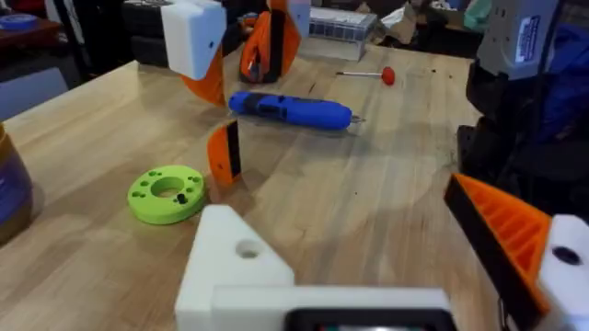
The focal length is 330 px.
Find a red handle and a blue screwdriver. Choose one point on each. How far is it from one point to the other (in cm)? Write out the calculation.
Red handle: at (386, 75), depth ≈ 71.0 cm
Blue screwdriver: at (290, 109), depth ≈ 53.6 cm
Offset in the image plane ≈ 22.8 cm
Depth offset = 71.0 - 53.6 = 17.4 cm
Total distance = √(offset in the image plane² + depth offset²) = √(22.8² + 17.4²) = 28.7 cm
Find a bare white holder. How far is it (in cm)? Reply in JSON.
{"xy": [235, 268], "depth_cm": 11.9}
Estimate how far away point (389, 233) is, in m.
0.38
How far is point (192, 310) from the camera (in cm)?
10.6
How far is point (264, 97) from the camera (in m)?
0.56
